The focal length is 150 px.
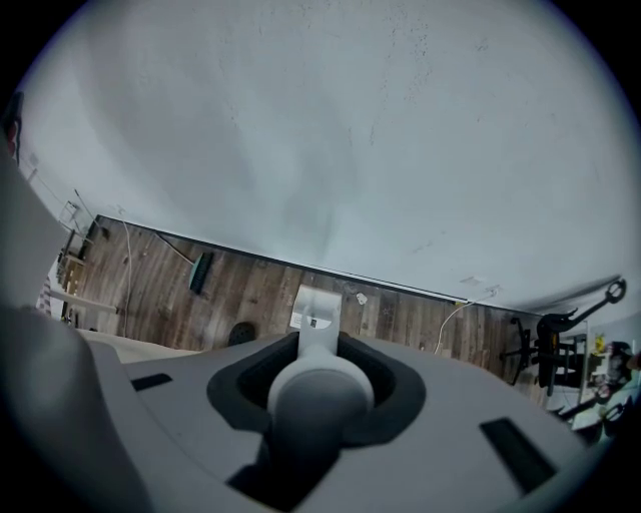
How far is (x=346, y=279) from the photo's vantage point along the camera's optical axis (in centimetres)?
81.6

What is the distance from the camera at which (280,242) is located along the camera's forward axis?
1.972ft

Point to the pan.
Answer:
[317,308]

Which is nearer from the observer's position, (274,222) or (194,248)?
(274,222)

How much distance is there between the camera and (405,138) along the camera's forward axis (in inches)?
6.66

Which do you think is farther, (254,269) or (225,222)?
(254,269)

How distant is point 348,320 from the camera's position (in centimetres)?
77.0

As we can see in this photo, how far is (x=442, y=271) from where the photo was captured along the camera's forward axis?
50.1 cm

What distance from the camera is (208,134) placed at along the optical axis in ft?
0.676

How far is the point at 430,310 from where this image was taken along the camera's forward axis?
792mm

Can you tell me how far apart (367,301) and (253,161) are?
802 mm

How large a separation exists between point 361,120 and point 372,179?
109mm

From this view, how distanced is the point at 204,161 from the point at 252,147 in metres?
0.150

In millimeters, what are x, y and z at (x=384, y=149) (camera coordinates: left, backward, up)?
(-102, -196, 170)

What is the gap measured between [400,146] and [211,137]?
1.121ft

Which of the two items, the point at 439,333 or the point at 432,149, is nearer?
the point at 432,149

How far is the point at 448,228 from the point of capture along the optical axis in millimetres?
303

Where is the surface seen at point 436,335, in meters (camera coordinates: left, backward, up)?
(-0.724, -0.739, -0.475)
